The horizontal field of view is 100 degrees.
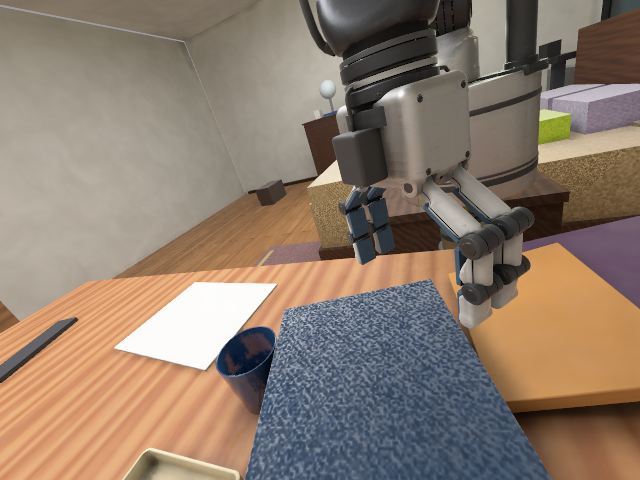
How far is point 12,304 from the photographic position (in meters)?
2.648

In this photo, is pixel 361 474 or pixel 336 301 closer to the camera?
pixel 361 474

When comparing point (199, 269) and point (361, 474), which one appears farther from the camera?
point (199, 269)

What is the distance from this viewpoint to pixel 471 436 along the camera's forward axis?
223mm

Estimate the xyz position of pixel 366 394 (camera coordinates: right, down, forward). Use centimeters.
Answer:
(4.8, 16.0, 28.0)

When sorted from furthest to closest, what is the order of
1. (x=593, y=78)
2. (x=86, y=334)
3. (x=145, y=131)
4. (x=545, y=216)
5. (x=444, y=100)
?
(x=145, y=131)
(x=593, y=78)
(x=545, y=216)
(x=86, y=334)
(x=444, y=100)

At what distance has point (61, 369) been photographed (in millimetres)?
634

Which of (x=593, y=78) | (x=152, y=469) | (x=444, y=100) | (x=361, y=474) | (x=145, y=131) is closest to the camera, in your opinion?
(x=444, y=100)

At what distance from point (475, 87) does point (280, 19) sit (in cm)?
514.9

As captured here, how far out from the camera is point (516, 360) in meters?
0.327

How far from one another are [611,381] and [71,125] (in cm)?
469.7

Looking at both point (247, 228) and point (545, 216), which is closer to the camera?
point (545, 216)

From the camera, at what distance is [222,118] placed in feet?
18.030

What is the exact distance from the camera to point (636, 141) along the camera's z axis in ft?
4.294

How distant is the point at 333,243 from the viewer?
2.003 meters

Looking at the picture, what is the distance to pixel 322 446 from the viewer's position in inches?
9.74

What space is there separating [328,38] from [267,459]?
34.5cm

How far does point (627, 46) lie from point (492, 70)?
102.49 inches

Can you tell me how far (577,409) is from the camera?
29.3 cm

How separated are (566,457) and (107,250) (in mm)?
4370

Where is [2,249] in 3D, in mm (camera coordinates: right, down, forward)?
(-3084, 92, 2627)

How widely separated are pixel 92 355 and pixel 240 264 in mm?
2130

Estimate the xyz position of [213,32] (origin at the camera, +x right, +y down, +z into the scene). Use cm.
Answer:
(-188.3, -366.8, 478.2)
